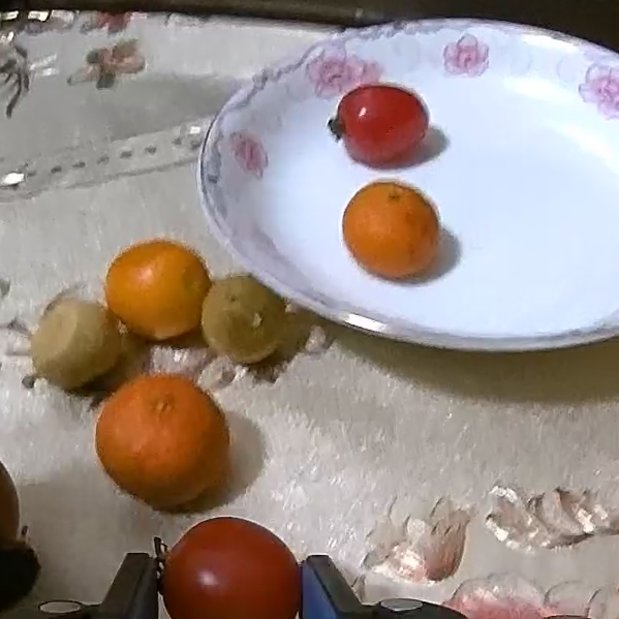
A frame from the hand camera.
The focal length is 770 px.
1. After a 180-degree roll of the camera about its lens axis, is the small red tomato at 381,123 pictured to the left or right of the orange at 163,435?
Left
2. If a gripper meant to grasp the leftmost of the orange at 163,435 or the small red tomato at 381,123 in the image slipped onto the other one, which did it end up grasping?
The small red tomato
3. If y increases upward from the bottom of the image, is the y of the small red tomato at 381,123 minus the y of the orange at 163,435 negative or positive?
Positive
